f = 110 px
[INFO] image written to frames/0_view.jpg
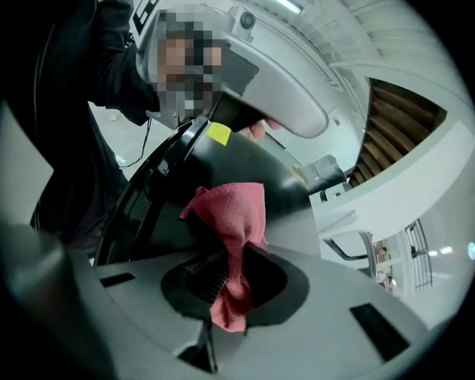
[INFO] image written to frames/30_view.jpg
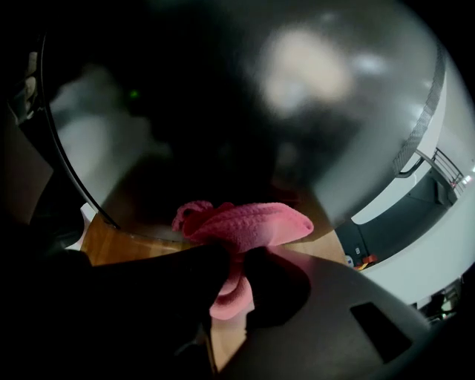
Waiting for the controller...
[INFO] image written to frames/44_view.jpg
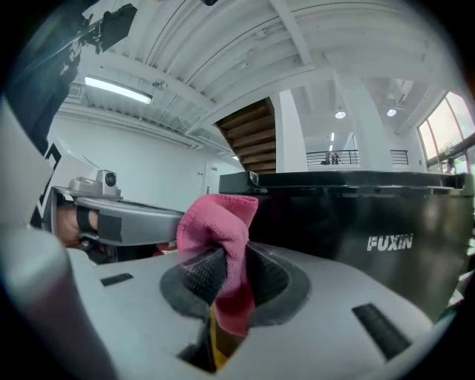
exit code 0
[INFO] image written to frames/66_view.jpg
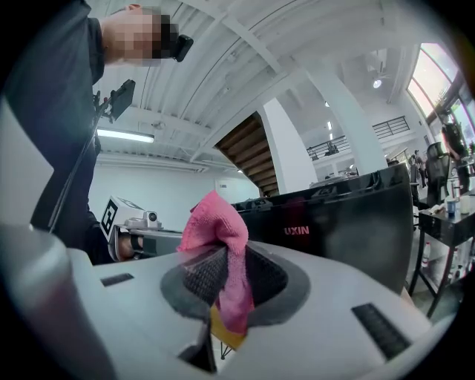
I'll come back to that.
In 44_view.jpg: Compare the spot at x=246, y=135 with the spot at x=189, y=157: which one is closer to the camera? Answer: The spot at x=246, y=135.
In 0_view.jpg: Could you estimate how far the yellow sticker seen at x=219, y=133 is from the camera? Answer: ~213 millimeters.
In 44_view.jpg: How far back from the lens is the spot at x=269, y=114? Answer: ~1768 millimeters.
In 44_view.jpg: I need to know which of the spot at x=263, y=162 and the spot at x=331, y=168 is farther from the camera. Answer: The spot at x=331, y=168.
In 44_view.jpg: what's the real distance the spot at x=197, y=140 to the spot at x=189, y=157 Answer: ~620 millimeters.
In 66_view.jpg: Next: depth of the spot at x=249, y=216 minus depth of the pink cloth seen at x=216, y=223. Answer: ~151 millimeters.
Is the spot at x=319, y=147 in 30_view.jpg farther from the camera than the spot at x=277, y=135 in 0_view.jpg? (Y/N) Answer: N.
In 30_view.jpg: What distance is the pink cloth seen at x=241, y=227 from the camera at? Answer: ~94 millimeters.
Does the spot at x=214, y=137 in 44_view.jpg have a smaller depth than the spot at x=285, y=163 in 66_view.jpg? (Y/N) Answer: N.
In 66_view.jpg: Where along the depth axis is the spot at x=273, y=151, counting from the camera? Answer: ~1384 millimeters.
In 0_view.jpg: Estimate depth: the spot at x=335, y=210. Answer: ~784 millimeters.
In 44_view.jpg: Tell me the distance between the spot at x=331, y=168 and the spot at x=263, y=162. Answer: ~4634 millimeters.
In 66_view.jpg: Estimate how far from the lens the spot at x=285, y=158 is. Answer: ~1511 millimeters.
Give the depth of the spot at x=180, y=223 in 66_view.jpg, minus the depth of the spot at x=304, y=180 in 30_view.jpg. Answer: 2780 millimeters.
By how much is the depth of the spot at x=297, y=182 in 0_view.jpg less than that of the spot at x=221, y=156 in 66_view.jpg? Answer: 2839 millimeters.
